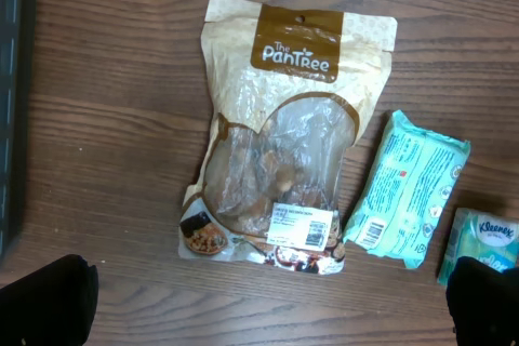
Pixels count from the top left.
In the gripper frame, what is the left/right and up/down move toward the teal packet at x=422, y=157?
Right by 13.5 centimeters / down by 6.0 centimeters
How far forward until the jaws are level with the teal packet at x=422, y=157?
Approximately 19.0 centimeters
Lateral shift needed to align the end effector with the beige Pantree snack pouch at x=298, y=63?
Right by 3.0 centimeters
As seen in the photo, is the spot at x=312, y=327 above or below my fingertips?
Below
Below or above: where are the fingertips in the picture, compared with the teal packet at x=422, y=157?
Below
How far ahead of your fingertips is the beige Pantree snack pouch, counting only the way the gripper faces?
Approximately 21.2 centimeters
